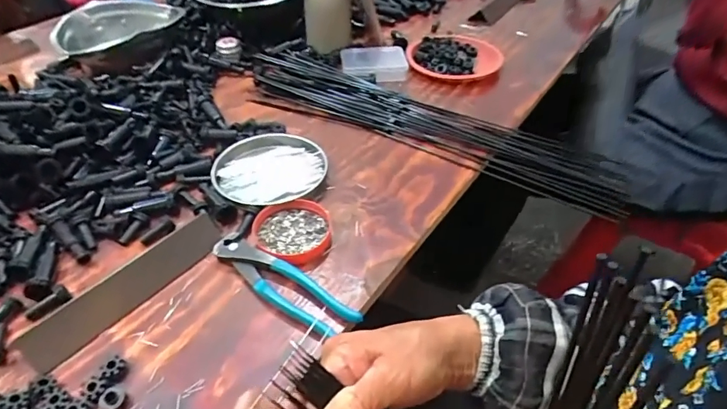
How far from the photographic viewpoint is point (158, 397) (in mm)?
355

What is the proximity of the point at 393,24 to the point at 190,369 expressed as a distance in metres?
0.733

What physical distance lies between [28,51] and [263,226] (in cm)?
68.4

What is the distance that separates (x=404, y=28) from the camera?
88.7 centimetres

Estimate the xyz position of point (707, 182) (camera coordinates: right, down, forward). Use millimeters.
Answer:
(587, -37, 782)

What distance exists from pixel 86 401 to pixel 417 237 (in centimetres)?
32.6

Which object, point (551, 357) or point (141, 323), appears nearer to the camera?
point (551, 357)

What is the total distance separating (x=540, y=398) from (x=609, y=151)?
736mm

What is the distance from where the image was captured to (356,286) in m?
0.440

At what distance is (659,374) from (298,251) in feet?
1.052

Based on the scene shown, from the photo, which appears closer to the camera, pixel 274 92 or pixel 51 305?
pixel 51 305

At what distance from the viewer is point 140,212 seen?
0.483 meters

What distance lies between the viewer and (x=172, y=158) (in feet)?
1.824

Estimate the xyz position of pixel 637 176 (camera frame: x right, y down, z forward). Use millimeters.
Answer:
(492, -49, 820)

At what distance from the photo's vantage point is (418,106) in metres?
0.653

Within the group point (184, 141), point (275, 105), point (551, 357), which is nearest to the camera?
point (551, 357)

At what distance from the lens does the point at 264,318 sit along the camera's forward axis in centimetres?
41.5

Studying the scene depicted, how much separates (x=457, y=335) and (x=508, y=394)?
0.055 meters

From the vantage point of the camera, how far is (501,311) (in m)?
0.350

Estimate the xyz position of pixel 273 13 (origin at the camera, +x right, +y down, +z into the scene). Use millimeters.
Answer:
(-153, -323, 769)

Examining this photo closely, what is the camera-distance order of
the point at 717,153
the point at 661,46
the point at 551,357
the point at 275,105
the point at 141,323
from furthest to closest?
the point at 661,46 > the point at 717,153 > the point at 275,105 > the point at 141,323 > the point at 551,357

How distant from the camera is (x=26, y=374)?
367 millimetres

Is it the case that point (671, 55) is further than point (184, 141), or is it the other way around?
point (671, 55)
